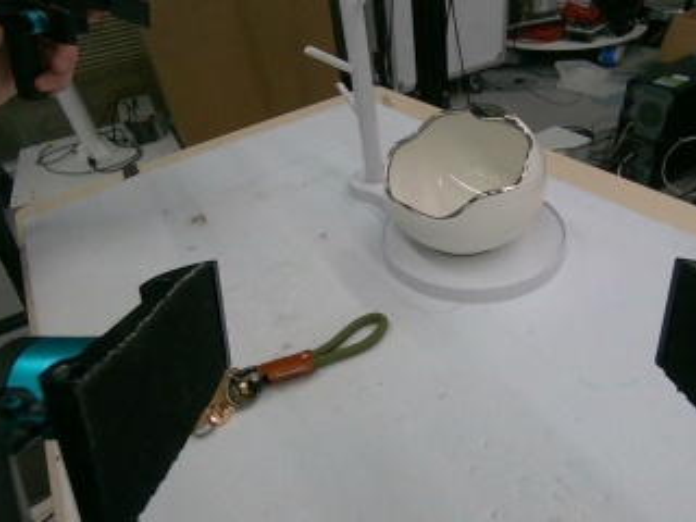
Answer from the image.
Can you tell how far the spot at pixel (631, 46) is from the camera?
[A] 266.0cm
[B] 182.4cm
A
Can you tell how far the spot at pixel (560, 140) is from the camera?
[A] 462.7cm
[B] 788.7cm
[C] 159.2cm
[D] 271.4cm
C
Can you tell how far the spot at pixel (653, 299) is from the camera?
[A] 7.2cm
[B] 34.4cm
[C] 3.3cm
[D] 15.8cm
B
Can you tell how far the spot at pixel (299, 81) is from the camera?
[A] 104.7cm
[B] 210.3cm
B
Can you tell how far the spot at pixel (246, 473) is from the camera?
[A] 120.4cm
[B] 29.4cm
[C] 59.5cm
B
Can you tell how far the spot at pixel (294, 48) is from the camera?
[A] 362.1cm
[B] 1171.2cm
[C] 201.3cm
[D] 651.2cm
C
